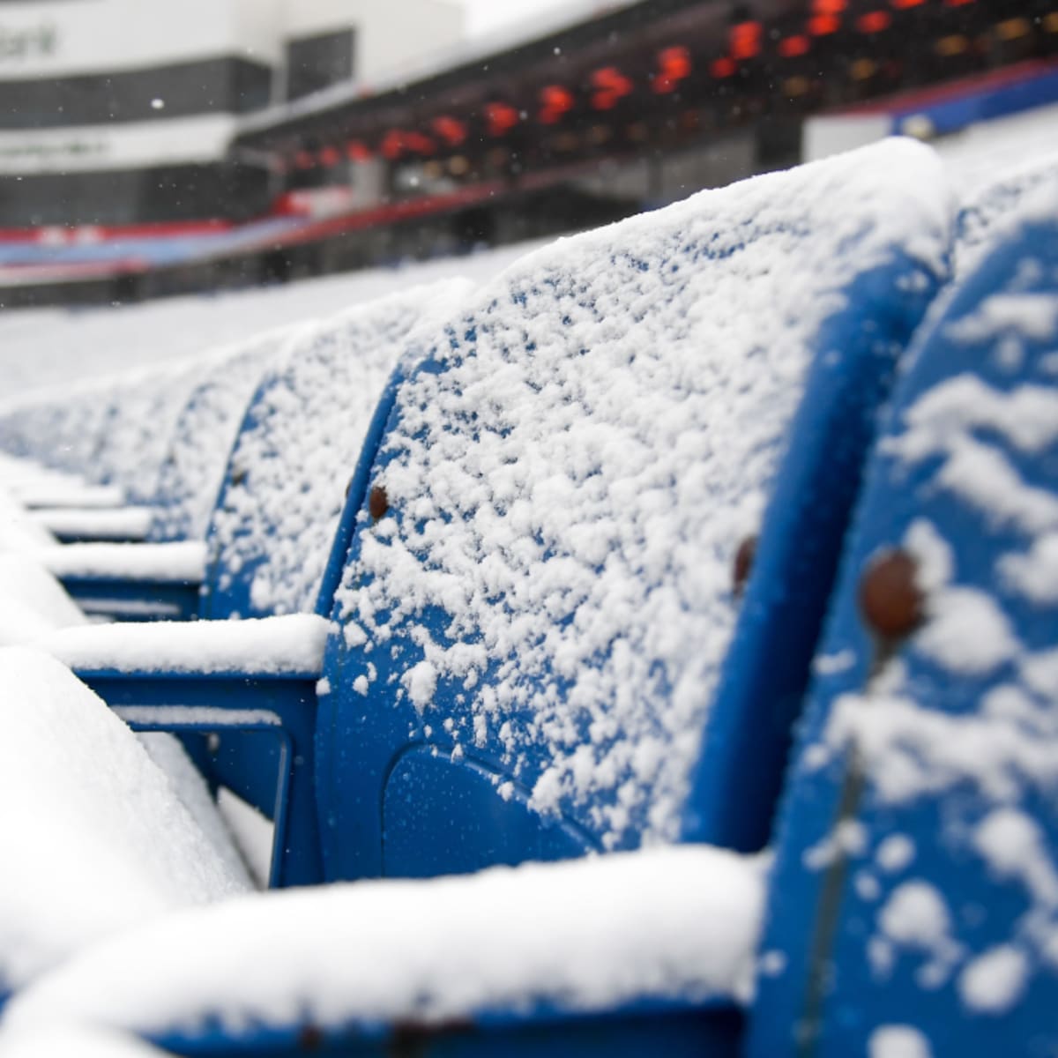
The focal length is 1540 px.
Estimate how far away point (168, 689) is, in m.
1.04
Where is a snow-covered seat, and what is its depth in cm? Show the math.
Pixel: (588, 541)
Endpoints: (277, 878), (937, 167)
Span in pixels = sqrt((937 - 277)**2 + (878 - 167)**2) = 970 px
True span ~ 52.0 cm
Distance from the camera = focal length * true span / span in pixels = 1540 * 52.0 / 970 = 82.6 cm
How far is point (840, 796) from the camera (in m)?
0.60
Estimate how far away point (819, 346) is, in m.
0.68
